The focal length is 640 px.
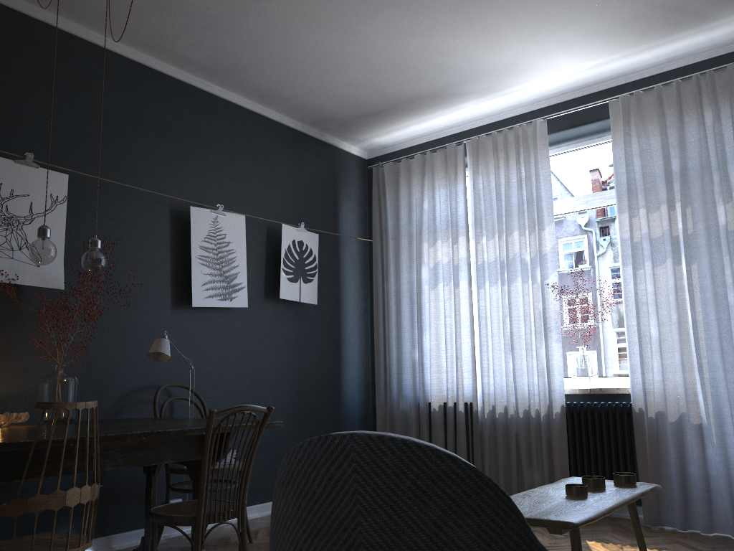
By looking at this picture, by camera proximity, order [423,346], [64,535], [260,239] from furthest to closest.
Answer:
[423,346], [260,239], [64,535]

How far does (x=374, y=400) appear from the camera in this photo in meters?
5.52

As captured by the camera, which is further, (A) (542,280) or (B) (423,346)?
(B) (423,346)

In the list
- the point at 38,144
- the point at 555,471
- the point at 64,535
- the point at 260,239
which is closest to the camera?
the point at 64,535

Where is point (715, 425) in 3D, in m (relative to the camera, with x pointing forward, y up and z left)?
(3.69, -0.81, -2.02)

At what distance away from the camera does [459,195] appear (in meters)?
5.05

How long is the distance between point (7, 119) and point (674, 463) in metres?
4.25

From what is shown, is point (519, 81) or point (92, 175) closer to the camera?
point (92, 175)

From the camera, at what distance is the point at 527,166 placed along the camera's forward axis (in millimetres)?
4635

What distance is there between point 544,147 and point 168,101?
8.65 ft

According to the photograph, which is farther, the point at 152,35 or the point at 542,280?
the point at 542,280

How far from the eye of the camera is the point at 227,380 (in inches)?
171

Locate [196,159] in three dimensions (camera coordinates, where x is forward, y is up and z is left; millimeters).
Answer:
(4340, 860, 1162)

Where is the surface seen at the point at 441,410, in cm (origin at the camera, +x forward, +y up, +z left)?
(492, -96, -58)

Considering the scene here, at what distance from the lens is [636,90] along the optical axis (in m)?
4.23

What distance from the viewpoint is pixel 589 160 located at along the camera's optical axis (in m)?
4.79

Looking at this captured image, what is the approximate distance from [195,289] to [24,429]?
1543 millimetres

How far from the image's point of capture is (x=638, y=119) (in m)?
4.17

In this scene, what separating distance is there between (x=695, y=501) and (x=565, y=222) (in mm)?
2117

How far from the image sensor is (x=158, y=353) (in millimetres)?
3390

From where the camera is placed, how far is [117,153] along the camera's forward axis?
3.87 metres

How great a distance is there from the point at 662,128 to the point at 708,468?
2.10m

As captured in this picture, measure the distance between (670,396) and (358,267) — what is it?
8.95 feet
